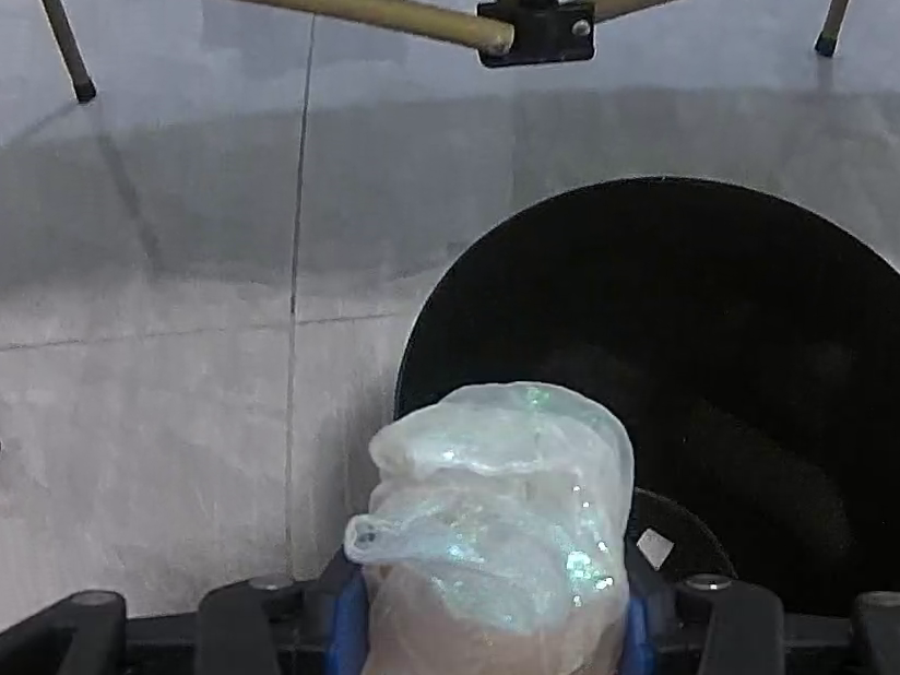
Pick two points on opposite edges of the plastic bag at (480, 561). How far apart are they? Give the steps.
Actual size ≈ 4.2 cm
Opposite edges: (350, 557), (625, 567)
Size in the image = √((625 − 350)² + (567 − 557)²) = 275 px
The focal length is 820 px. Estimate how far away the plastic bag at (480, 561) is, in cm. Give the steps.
Depth = focal length × actual size / size in the image = 820 × 4.2 / 275 = 12.5 cm
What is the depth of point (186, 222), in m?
0.676
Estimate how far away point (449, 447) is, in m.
0.135
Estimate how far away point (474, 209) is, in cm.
68.7
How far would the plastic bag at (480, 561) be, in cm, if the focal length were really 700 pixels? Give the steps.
Depth = focal length × actual size / size in the image = 700 × 4.2 / 275 = 10.7 cm
